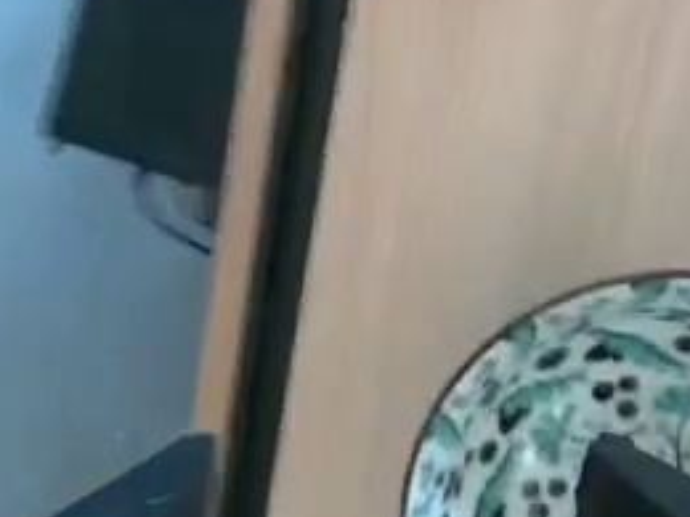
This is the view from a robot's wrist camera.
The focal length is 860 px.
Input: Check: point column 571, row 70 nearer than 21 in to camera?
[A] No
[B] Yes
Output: [B] Yes
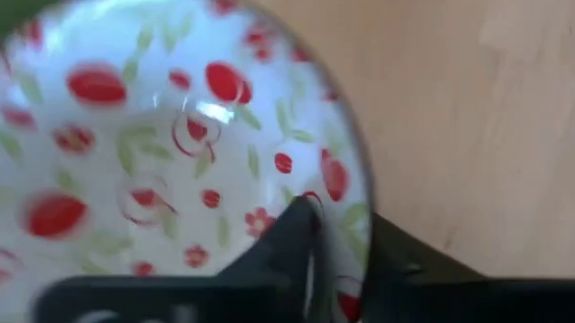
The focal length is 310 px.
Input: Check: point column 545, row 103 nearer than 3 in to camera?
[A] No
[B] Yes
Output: [A] No
